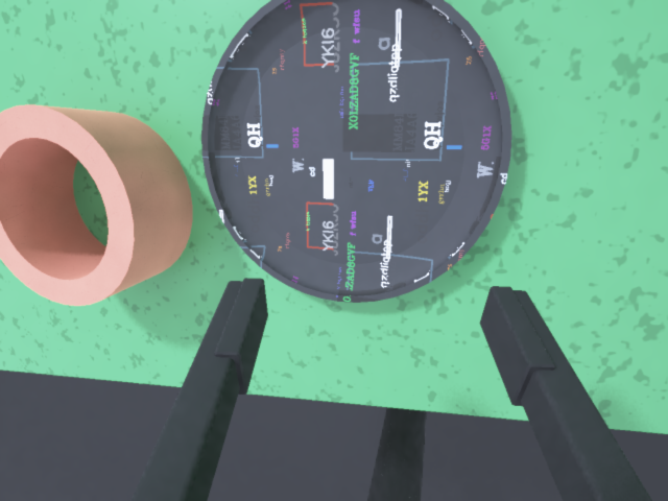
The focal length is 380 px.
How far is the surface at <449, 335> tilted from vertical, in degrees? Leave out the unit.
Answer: 90
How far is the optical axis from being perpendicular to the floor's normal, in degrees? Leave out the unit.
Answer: 68
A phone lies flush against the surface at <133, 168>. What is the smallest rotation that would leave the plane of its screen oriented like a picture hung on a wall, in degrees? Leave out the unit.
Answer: 0
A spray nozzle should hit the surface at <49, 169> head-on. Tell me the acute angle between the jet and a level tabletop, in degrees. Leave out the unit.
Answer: 0
